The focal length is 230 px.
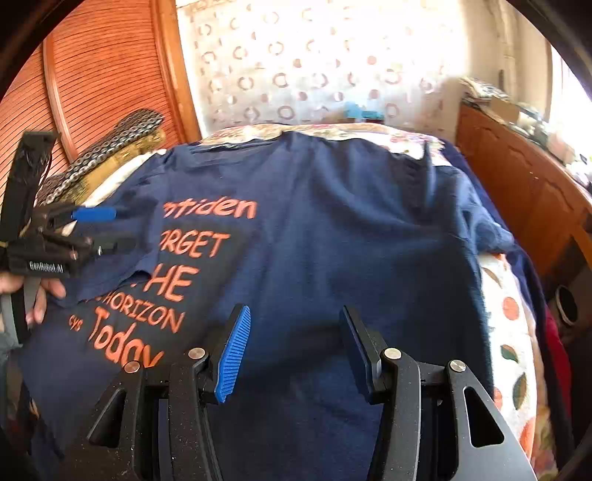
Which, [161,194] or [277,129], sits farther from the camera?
[277,129]

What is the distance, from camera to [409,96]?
4.550 ft

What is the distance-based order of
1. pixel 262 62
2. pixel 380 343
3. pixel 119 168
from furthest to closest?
pixel 262 62 > pixel 119 168 > pixel 380 343

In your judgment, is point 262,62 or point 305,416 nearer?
point 305,416

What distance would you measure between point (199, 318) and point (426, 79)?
2.117 m

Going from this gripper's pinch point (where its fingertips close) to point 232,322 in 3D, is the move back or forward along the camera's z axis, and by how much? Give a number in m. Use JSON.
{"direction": "back", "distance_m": 0.030}

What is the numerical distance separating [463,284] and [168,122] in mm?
1409

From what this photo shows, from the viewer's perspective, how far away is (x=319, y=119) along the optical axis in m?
1.782

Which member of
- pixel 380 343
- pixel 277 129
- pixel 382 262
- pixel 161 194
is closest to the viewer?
pixel 380 343

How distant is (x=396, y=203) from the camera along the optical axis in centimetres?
20.9

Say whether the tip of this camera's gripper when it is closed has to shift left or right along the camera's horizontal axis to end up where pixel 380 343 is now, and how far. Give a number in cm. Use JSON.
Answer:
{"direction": "right", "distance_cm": 3.3}

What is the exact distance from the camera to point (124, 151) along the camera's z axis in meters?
0.291

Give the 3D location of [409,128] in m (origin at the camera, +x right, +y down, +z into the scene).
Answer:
(0.983, -1.066, 1.588)

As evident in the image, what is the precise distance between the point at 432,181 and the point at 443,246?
0.095m

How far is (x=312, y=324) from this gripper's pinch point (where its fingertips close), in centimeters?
1.8

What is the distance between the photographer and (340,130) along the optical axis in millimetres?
1115

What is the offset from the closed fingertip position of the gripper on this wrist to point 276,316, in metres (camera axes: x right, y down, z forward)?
(-0.014, 0.006, 0.017)

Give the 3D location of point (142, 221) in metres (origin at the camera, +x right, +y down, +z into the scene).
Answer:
(-0.173, -0.034, 0.216)

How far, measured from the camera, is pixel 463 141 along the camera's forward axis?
136.9cm

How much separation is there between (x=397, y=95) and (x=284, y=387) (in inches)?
81.78

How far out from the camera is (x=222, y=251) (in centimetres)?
18.2

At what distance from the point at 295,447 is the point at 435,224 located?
194 mm

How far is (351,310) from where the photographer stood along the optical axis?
4.13 inches

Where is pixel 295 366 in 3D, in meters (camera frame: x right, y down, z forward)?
(0.000, 0.066, 0.121)

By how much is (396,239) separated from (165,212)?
237 millimetres

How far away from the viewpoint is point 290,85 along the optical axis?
5.190ft
